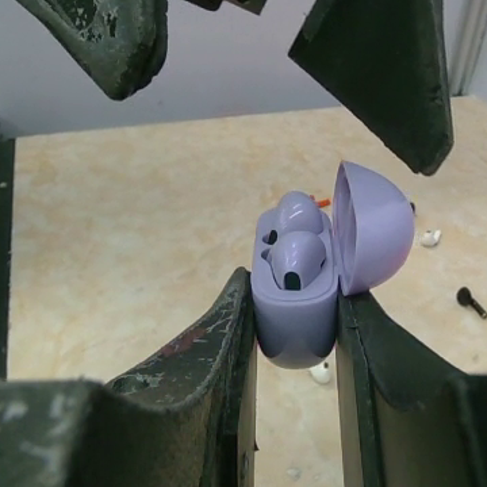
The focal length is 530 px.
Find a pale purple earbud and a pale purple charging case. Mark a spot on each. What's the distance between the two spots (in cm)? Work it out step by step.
Pale purple earbud: at (298, 256), depth ≈ 11.9 cm
Pale purple charging case: at (367, 240), depth ≈ 11.7 cm
Difference in the image plane ≈ 1.6 cm
Depth difference = 11.9 - 11.7 = 0.2 cm
Total distance = √(difference in the image plane² + depth difference²) = √(1.6² + 0.2²) = 1.6 cm
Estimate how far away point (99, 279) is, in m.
0.459
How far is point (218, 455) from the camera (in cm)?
7.6
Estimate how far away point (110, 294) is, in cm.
44.5
